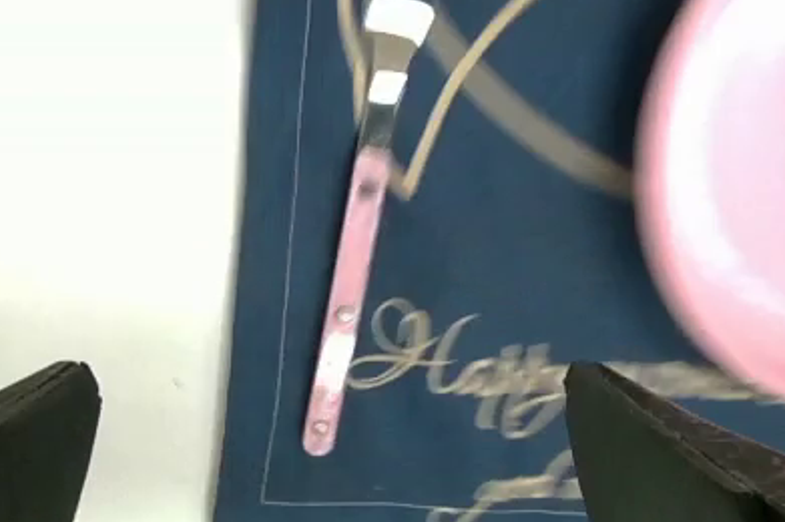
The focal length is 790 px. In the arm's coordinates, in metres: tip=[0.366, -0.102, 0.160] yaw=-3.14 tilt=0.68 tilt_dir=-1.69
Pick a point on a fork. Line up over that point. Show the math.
Fork: at (364, 229)
Spot straight below the gripper: (306, 254)
Offset right in the picture ~ 0.020 m
Offset up in the picture ~ 0.009 m
Picture right, in the arm's axes = (cos(yaw), sin(yaw)) = (cos(-3.14), sin(-3.14)) = (-1.000, -0.002)
Picture up, in the arm's axes = (-sin(yaw), cos(yaw)) = (0.002, -1.000)
Move = offset right * picture right + offset up * picture up = 0.020 * (-1.000, -0.002) + 0.009 * (0.002, -1.000) = (-0.020, -0.009) m
New position = tip + move = (0.366, -0.102) + (-0.020, -0.009) = (0.346, -0.111) m
Length of the move = sqrt((-0.020)**2 + (-0.009)**2) = 0.022 m
Lined up to begin with (within 0.02 m)? 0.022 >= 0.02, so no
